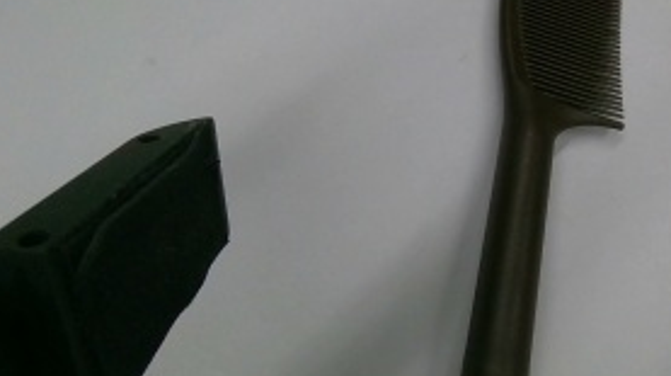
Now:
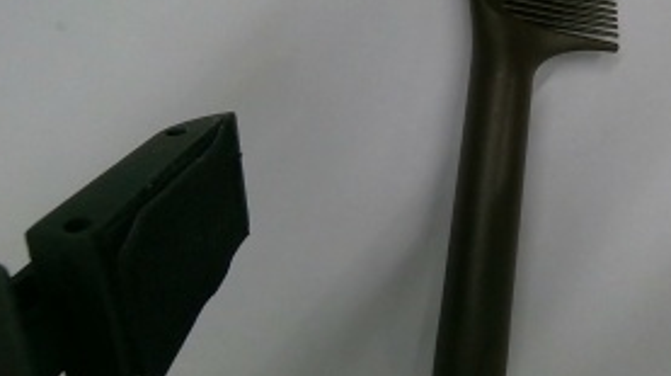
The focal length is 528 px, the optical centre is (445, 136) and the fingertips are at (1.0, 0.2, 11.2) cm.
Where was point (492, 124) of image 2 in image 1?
[521, 174]
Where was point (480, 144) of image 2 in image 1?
[510, 189]
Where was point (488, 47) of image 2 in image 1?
[518, 112]
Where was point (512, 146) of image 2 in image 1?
[537, 194]
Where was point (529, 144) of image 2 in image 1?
[547, 200]
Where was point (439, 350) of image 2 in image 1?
[466, 370]
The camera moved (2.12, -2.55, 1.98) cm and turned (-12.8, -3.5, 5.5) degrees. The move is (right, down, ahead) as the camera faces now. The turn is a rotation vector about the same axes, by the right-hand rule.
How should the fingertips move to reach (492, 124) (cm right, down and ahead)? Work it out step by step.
In image 1: (521, 174)
Lens distortion: small
Without the rotation = (521, 174) rotated by (12.8, 3.5, -5.5) degrees = (553, 46)
Shift in y = 46 - 124 = -78 px
Pixels from centre = 46 - 136 = -90 px
Depth = (focal length * move down - pixels from centre * move ahead) / shift = (528 * (-2.55) - (-90) * 1.98) / (-78) = (-1346.4 - (-178.2)) / (-78) = -1168.2 / (-78) = 15.0 cm
Right of the camera = (x - centre x) * depth / focal length = (492 - 445) * 15.0 / 528 = 1.3 cm
Down from the camera = (y - centre y) * depth / focal length = (124 - 136) * 15.0 / 528 = -0.3 cm
From the fingertips = (right, down, depth) - fingertips = (1.3, -0.3, 15.0) - (1.0, 0.2, 11.2) = (0.3, -0.5, 3.8) cm
Would the fingertips close on that exact spot? no
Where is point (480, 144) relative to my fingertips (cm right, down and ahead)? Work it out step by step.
In image 1: (510, 189)
Lens distortion: small
Without the rotation = (510, 189) rotated by (12.8, 3.5, -5.5) degrees = (543, 62)
Shift in y = 62 - 144 = -82 px
Pixels from centre = 62 - 136 = -74 px
Depth = (focal length * move down - pixels from centre * move ahead) / shift = (528 * (-2.55) - (-74) * 1.98) / (-82) = (-1346.4 - (-146.52)) / (-82) = -1199.88 / (-82) = 14.6 cm
Right of the camera = (x - centre x) * depth / focal length = (480 - 445) * 14.6 / 528 = 1.0 cm
Down from the camera = (y - centre y) * depth / focal length = (144 - 136) * 14.6 / 528 = 0.2 cm
From the fingertips = (right, down, depth) - fingertips = (1.0, 0.2, 14.6) - (1.0, 0.2, 11.2) = (0.0, 0.0, 3.4) cm
Would the fingertips close on that exact spot? no
